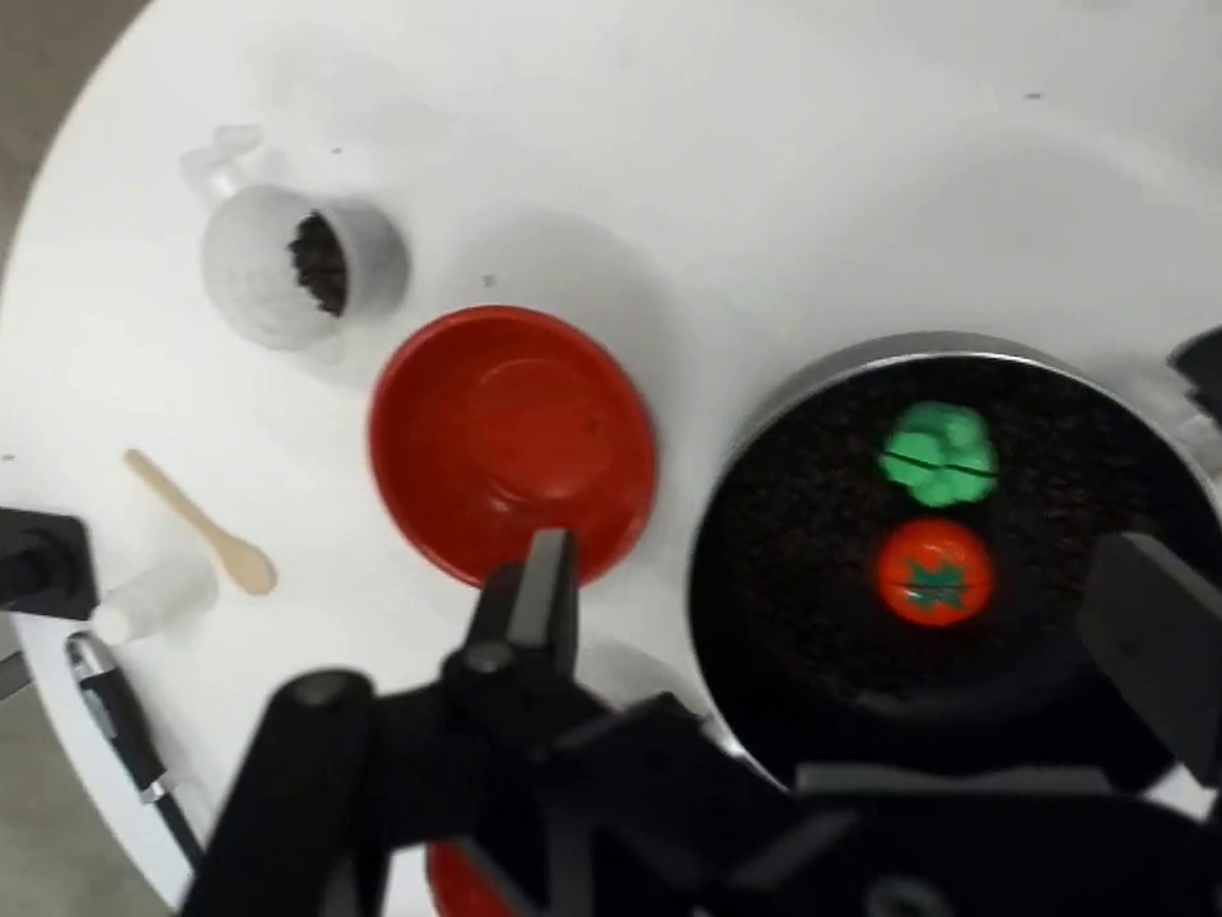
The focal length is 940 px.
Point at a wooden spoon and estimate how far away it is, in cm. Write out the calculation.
Position in the image: (248, 564)
Opposite edges: (124, 454), (272, 588)
Size in the image = √((272 - 124)² + (588 - 454)²) = 200 px
Real size ≈ 13.1 cm
Distance from the camera = focal length × real size / size in the image = 940 × 13.1 / 200 = 61.6 cm
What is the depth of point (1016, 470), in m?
0.491
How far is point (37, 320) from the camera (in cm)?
60.5
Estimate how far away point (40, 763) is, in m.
1.744
